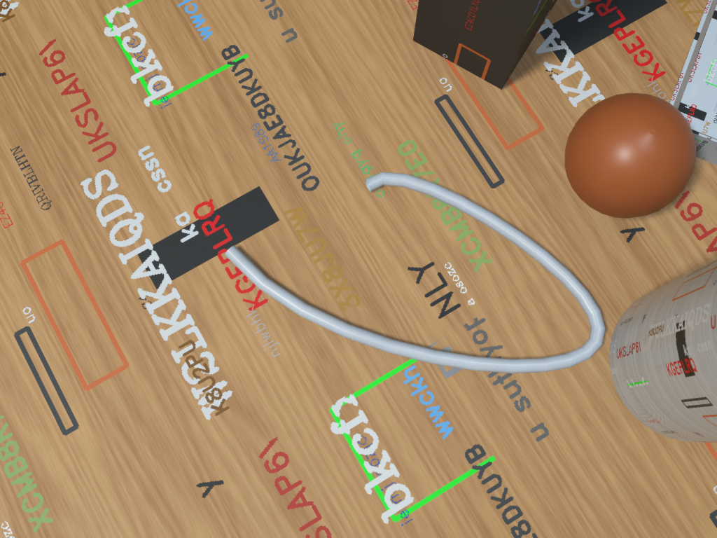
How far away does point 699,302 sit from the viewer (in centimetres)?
25.9

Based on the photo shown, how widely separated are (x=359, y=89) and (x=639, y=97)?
135 mm

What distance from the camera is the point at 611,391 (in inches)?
13.73

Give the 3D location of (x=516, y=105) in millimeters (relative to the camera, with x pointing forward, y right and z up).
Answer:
(380, 80, 83)

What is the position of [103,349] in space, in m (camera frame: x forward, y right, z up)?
(0.352, -0.120, -0.038)

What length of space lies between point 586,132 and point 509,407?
5.08 inches

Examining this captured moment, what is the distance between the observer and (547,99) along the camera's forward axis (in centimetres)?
38.1

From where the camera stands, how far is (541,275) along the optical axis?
36.1 centimetres

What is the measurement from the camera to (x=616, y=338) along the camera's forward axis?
34.1 centimetres

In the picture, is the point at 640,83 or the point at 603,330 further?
the point at 640,83

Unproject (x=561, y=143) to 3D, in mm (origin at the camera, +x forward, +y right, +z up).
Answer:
(376, 102, 63)

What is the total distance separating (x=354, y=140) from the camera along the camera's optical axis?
1.233 feet

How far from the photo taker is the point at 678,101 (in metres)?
0.371

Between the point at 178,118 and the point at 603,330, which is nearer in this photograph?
the point at 603,330

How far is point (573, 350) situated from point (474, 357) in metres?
0.047

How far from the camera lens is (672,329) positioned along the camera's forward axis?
0.278m

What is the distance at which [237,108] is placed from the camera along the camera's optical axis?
0.379 metres

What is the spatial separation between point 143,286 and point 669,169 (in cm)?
24.3

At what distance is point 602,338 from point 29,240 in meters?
0.277

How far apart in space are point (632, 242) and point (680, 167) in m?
0.053
